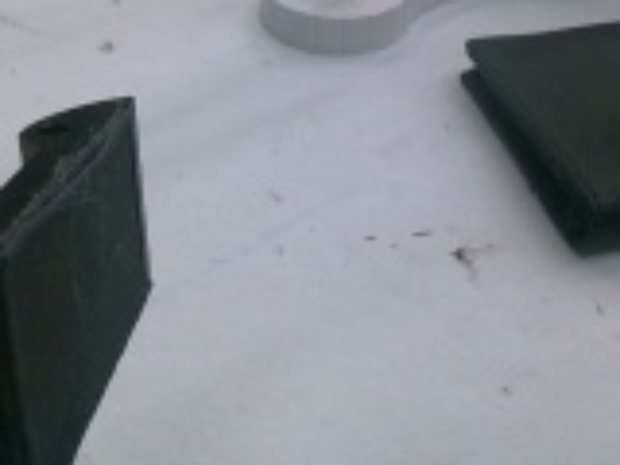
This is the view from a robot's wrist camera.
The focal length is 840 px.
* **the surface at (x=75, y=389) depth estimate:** 8.7cm
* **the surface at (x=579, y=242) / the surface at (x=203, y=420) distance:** 11.3cm
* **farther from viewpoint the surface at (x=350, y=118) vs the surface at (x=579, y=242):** the surface at (x=350, y=118)
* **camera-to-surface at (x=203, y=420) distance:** 19.5cm
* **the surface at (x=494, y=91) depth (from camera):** 26.9cm
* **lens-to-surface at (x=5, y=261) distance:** 7.3cm
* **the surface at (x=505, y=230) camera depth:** 24.1cm
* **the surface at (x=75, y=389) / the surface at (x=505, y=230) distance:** 17.4cm
